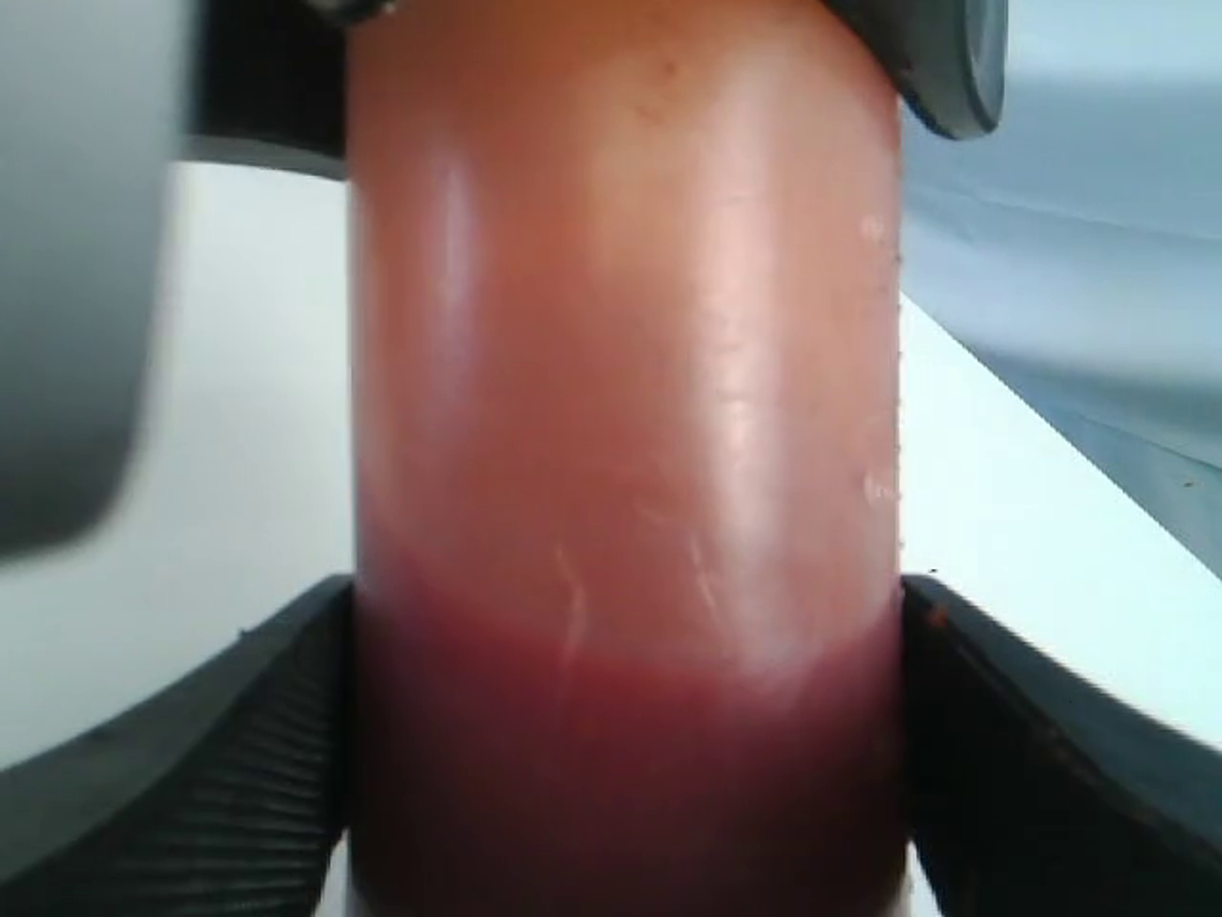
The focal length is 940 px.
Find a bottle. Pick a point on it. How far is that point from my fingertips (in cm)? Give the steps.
Where the fingertips would meet: at (622, 684), depth ≈ 12.0 cm
Bottle: at (621, 478), depth ≈ 8.7 cm
Forward = object depth − fingertip depth = 8.7 − 12.0 = -3.3 cm
Right of the fingertips ≈ -0.1 cm
Down from the fingertips ≈ -2.8 cm
Distance = √(forward² + right² + down²) = √((-3.3)² + (-0.1)² + (-2.8)²) = 4.3 cm
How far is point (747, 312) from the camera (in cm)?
8.9
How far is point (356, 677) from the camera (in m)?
0.10
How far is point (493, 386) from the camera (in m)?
0.09
